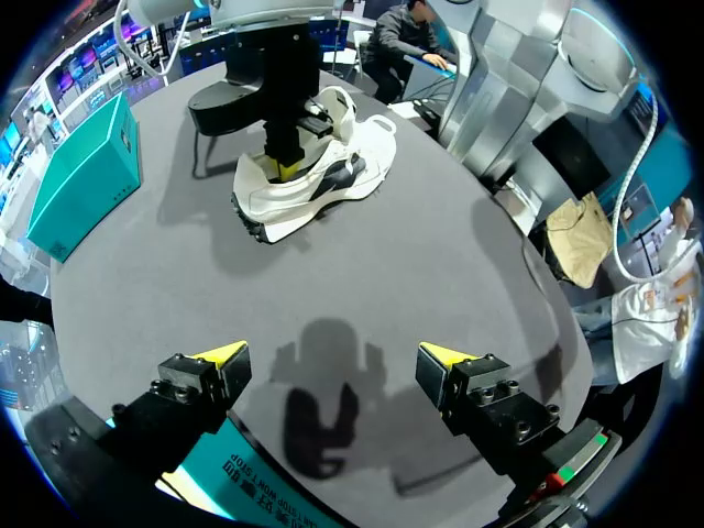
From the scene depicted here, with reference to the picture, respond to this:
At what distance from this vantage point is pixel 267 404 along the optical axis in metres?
0.231

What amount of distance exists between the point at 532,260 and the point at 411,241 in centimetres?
29.8

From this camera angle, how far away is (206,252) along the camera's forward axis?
293 millimetres

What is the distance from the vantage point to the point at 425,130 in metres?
0.846

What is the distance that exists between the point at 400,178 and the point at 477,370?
0.384m

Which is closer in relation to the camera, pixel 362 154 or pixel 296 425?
pixel 296 425

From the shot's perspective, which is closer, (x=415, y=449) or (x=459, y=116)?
(x=415, y=449)

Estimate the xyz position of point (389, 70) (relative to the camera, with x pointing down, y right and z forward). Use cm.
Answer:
(-131.3, 30.4, 115.9)

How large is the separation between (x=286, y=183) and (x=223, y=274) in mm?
148

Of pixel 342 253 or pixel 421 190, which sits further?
pixel 421 190

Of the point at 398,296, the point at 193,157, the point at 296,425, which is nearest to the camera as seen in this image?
the point at 296,425

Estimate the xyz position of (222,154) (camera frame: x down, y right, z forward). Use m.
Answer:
(-0.211, -0.236, 0.369)

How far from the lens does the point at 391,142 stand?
364 millimetres

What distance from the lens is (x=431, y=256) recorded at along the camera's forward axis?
13.35 inches

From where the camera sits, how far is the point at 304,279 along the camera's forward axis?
0.981ft

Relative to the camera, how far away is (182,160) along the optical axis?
35.4 centimetres

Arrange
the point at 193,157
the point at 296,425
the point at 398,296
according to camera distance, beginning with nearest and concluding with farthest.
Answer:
the point at 296,425 < the point at 398,296 < the point at 193,157

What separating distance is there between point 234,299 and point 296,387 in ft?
0.443

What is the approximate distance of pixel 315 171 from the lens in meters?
0.258

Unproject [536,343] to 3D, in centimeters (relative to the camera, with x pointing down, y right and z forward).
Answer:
(14.9, 35.5, 30.4)

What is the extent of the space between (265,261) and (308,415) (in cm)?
20.6

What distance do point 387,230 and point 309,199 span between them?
128mm

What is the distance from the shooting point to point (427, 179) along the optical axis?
404 mm
